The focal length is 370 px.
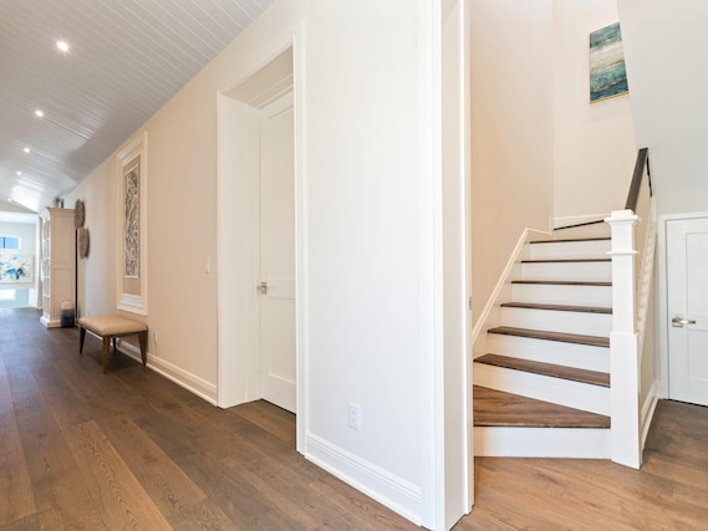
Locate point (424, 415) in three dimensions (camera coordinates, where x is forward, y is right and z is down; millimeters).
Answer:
(1467, 280, 600)

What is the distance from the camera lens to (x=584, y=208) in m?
4.10

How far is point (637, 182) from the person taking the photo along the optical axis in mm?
2552

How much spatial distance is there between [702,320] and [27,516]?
4319 millimetres

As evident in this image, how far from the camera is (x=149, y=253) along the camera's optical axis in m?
3.75

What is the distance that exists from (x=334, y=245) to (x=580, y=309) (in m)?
1.89

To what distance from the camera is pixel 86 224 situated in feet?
19.4

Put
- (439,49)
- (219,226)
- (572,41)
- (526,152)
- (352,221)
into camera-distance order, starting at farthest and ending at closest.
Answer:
(572,41) → (526,152) → (219,226) → (352,221) → (439,49)

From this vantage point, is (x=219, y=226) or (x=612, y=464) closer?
(x=612, y=464)

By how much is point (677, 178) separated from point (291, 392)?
3378mm

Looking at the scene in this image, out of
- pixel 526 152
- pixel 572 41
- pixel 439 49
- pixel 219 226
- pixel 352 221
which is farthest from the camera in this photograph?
pixel 572 41

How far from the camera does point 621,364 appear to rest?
198 cm

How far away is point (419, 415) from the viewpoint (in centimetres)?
149

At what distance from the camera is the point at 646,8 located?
6.92 ft

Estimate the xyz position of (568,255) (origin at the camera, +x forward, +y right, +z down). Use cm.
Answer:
(334, 191, -9)

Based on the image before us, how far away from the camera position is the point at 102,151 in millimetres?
4803

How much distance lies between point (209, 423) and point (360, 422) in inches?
49.1

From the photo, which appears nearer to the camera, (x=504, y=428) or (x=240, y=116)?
(x=504, y=428)

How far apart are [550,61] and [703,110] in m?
2.25

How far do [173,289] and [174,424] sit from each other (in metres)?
1.35

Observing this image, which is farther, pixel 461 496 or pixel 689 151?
pixel 689 151

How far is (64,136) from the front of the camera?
4.57 meters

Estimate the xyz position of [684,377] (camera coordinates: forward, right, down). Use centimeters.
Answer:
(294, 258, 88)
